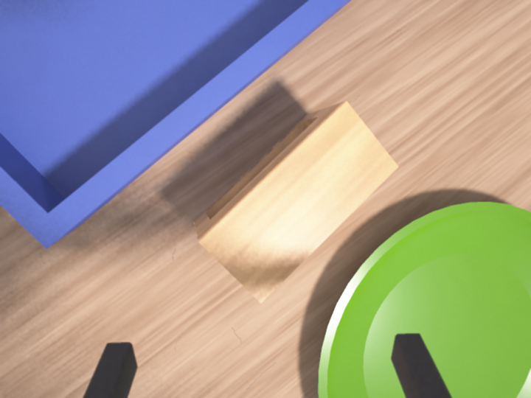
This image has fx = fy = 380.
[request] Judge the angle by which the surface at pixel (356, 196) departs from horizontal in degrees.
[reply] 0°
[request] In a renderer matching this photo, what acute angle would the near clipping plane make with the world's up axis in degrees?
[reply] 76°
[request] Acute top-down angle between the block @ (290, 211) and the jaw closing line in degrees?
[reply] 41°
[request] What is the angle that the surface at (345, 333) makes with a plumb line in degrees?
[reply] 65°
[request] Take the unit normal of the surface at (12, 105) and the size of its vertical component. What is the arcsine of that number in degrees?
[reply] 90°
